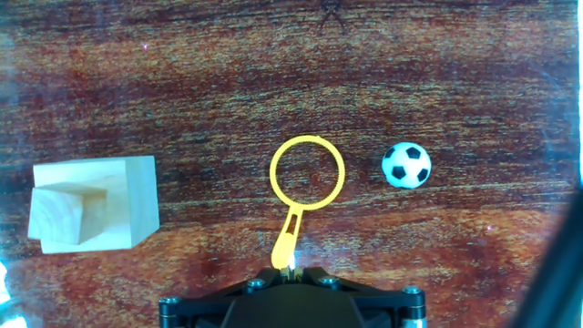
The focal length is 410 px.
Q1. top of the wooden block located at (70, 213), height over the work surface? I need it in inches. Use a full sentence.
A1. The top of the wooden block located at (70, 213) is 3.4 inches above the work surface.

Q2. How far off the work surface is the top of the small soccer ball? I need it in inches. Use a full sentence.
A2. The top of the small soccer ball is 1.3 inches above the work surface.

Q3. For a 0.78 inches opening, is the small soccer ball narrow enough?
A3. no

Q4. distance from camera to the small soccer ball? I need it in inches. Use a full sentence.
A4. From where the picture was taken, the small soccer ball is about 11.3 inches away.

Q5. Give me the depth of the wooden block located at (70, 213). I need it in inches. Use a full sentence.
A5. The distance from the camera to the wooden block located at (70, 213) is 9.1 inches.

